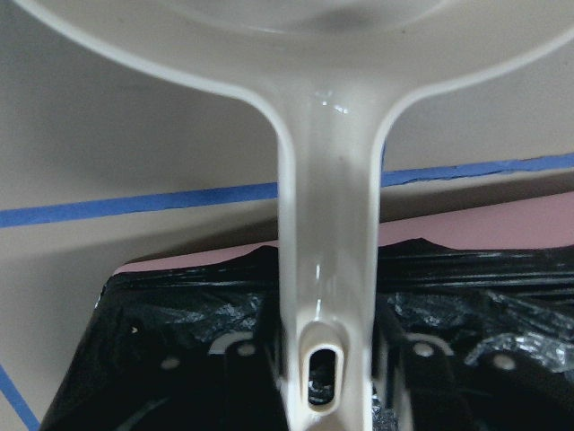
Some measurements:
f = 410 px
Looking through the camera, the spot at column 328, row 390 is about 13 cm away.
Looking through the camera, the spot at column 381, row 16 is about 16 cm away.
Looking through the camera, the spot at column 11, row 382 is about 23 cm away.
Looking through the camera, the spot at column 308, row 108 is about 12 cm away.
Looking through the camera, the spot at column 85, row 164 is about 18 cm away.
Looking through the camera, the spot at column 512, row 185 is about 22 cm away.
